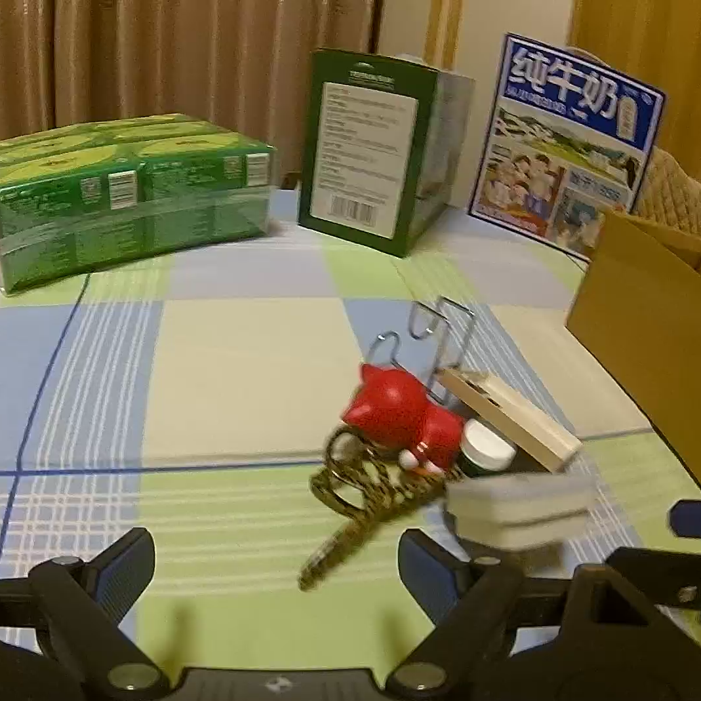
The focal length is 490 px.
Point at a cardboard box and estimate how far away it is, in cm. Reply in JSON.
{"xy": [387, 122], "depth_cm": 39.0}
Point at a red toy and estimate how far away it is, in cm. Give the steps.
Position in the image: (390, 410)
Endpoints: (361, 385), (454, 457)
Size in the image = sqrt((454 - 361)^2 + (457 - 385)^2) = 118 px
Actual size: about 6.4 cm
Depth = focal length * actual size / size in the image = 490 * 6.4 / 118 = 26.6 cm
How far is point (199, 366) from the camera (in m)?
0.318
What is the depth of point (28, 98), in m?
1.014
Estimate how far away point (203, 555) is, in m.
0.221
